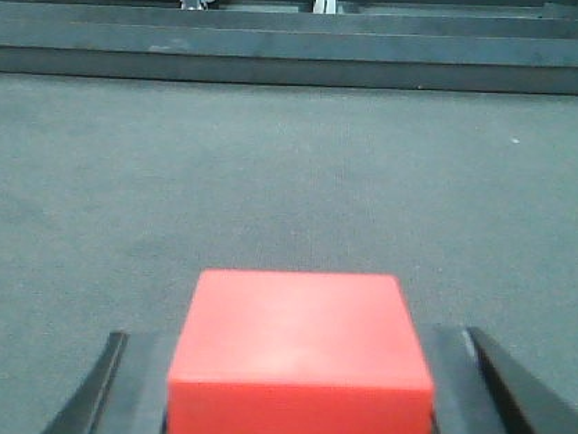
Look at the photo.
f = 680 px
**Question:** Distance of the dark mat at (287, 186) from the lens?
Options: 369 mm | 1340 mm | 704 mm
**Answer:** 704 mm

**Question:** what is distance of the point at (7, 180) to the camera
Options: 701 mm | 439 mm
**Answer:** 701 mm

**Question:** What is the depth value of the magnetic block at (300, 406)?
Options: 148 mm | 27 mm | 84 mm | 48 mm
**Answer:** 84 mm

**Question:** Okay, how far behind the point at (355, 416) does the point at (162, 94) sit?
Options: 846 mm | 474 mm
**Answer:** 846 mm

**Question:** Does the point at (75, 239) fall at a range of less than 330 mm from the camera?
Options: Yes | No
**Answer:** No

**Question:** Estimate depth: the point at (415, 132).
Options: 834 mm | 1419 mm | 490 mm
**Answer:** 834 mm

**Question:** Which would the camera see as farther away: the point at (112, 171) or the point at (431, 111)?
Options: the point at (431, 111) | the point at (112, 171)
**Answer:** the point at (431, 111)

